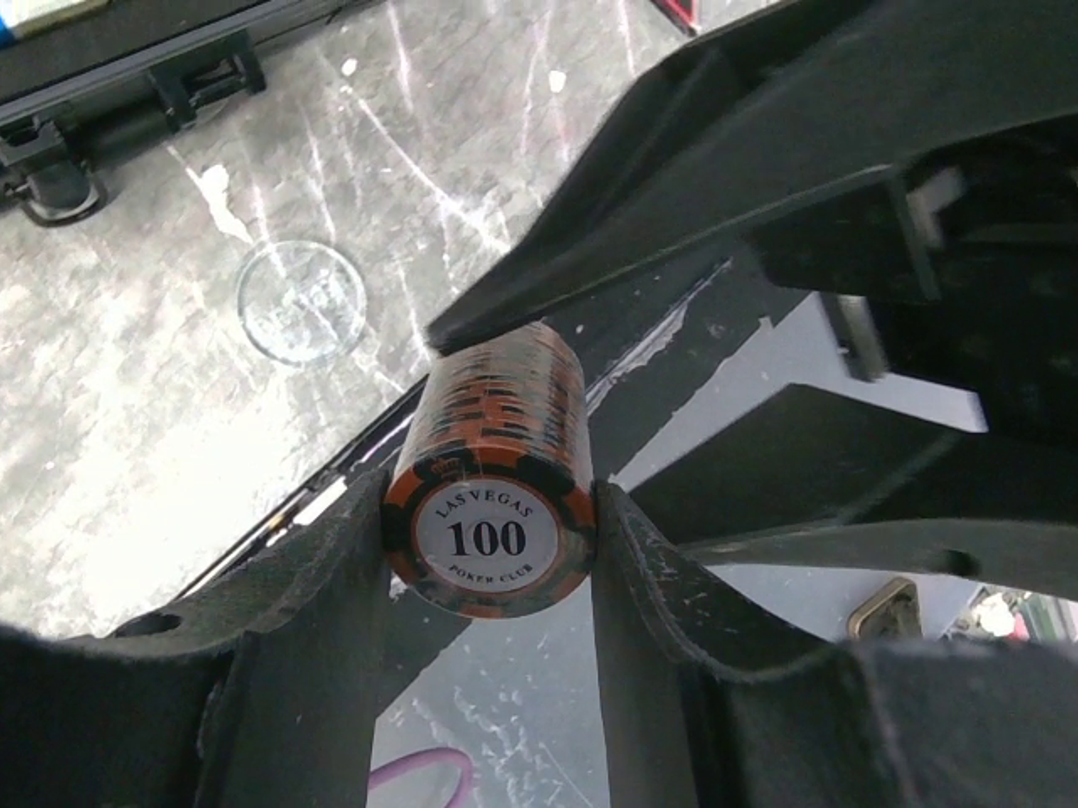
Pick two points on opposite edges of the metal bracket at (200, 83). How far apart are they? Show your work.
Real size ≈ 3.5 cm
Edges: (161, 101), (256, 59)
Apparent size = √((256 - 161)² + (101 - 59)²) = 104 px
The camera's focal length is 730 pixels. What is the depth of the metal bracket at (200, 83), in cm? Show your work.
Distance from the camera = focal length · real size / apparent size = 730 · 3.5 / 104 = 24.6 cm
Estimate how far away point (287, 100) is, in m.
0.315
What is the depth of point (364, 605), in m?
0.095
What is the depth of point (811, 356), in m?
0.493
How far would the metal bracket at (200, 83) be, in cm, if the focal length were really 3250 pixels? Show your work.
Distance from the camera = focal length · real size / apparent size = 3250 · 3.5 / 104 = 109.4 cm
